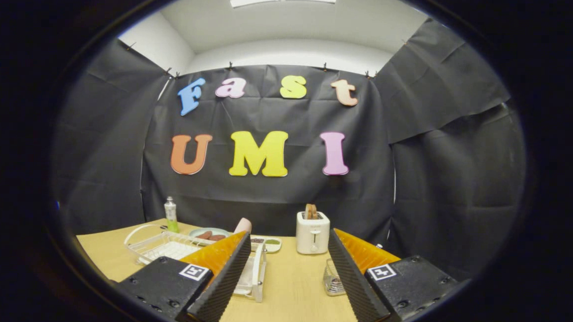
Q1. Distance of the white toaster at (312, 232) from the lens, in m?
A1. The camera is 0.511m from the white toaster at (312, 232).

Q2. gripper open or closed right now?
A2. Open

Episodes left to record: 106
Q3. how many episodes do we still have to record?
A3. There are 106 episodes left to record.

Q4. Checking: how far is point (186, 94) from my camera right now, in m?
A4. Depth: 0.956m.

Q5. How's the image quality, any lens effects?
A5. Well lit, fisheye distortion, dark corners

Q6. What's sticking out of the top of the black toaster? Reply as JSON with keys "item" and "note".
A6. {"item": "what looks like browned bread slices", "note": "the toaster is white, not black"}

